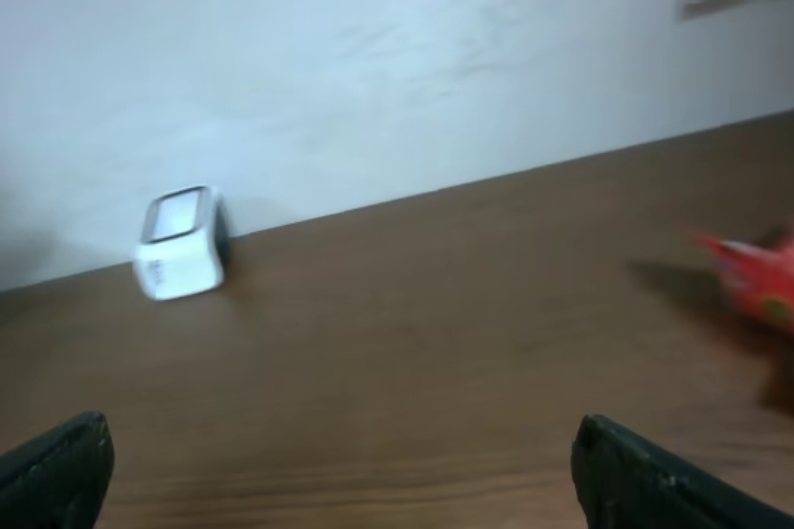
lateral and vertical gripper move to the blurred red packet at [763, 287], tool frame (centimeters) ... 24.6 to the right / 5.6 down
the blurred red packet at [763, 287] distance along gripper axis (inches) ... 6.9
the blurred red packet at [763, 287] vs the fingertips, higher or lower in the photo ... higher
